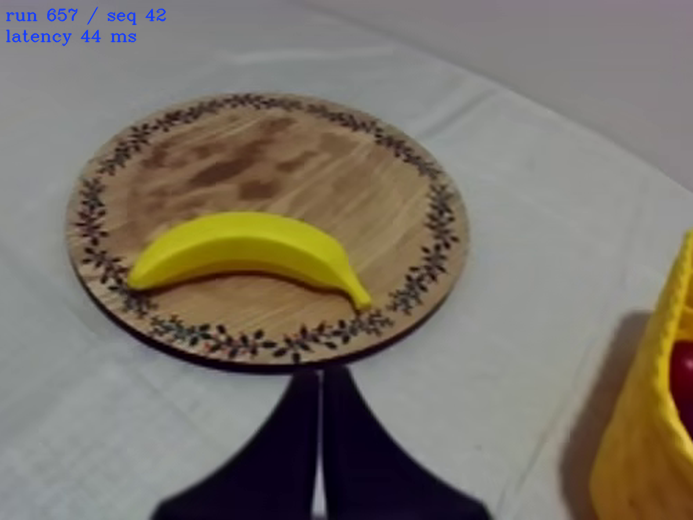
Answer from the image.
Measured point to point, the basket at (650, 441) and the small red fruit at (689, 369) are 12.8 centimeters apart.
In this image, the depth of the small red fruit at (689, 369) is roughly 29.8 centimeters.
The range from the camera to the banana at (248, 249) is 32.8 centimeters.
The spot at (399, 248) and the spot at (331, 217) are 5.6 centimeters apart.
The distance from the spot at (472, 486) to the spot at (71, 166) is 37.9 centimeters.
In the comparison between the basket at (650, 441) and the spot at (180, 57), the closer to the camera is the basket at (650, 441).
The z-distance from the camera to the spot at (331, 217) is 39.6 centimeters.
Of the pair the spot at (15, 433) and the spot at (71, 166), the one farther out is the spot at (71, 166).
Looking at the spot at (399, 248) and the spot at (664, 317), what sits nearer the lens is the spot at (664, 317).
